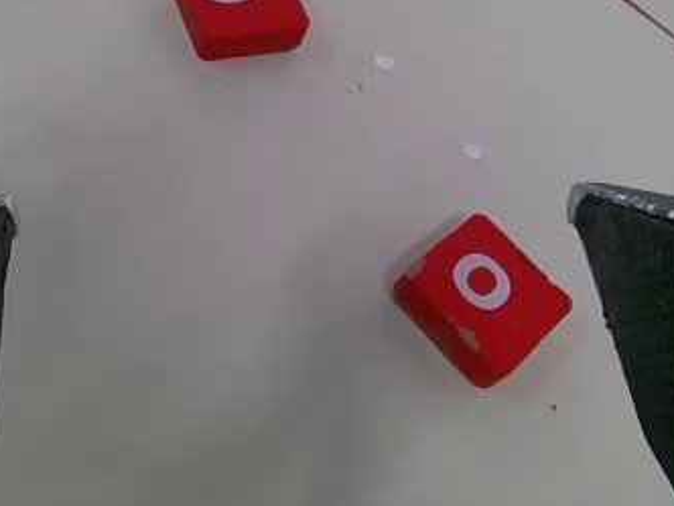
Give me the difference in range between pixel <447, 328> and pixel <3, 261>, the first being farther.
Something like 8.7 cm.
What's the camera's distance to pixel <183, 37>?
The camera is 20.5 cm from pixel <183, 37>.
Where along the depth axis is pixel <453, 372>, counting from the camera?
Approximately 18.4 cm.
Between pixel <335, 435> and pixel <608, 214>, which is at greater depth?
Farther: pixel <335, 435>
